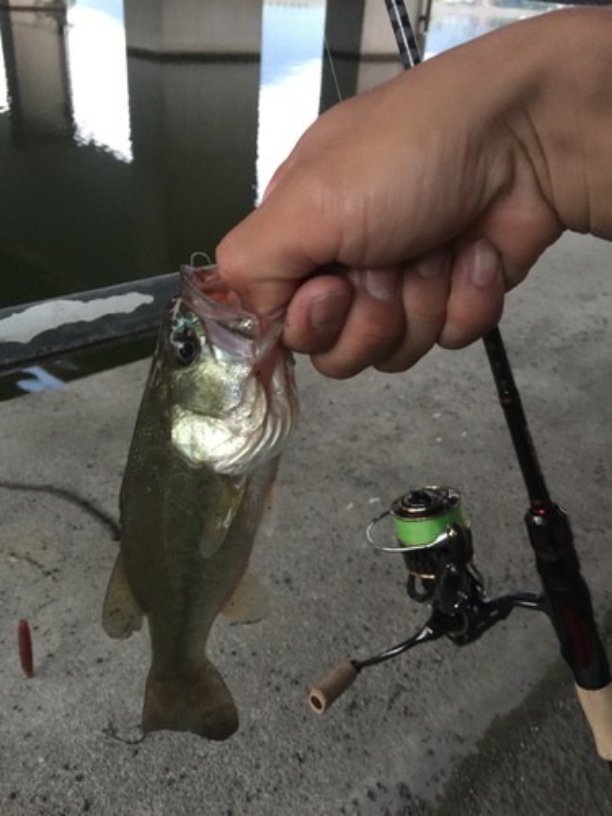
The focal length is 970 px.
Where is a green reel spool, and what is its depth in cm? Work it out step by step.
Pixel: (426, 514)
Edge pixels: (395, 527), (461, 498)
Size in pixels = √((461 - 395)² + (527 - 498)²) = 72 px
True size ≈ 4.2 cm
Distance = focal length × true size / size in pixels = 970 × 4.2 / 72 = 56.6 cm
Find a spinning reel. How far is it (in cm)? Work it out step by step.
Pixel: (433, 581)
Edge pixels: (322, 712), (461, 496)
Size in pixels = √((461 - 322)² + (712 - 496)²) = 257 px
True size ≈ 15.2 cm
Distance = focal length × true size / size in pixels = 970 × 15.2 / 257 = 57.4 cm
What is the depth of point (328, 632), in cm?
72.1
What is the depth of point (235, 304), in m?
0.43
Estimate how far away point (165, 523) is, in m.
0.46
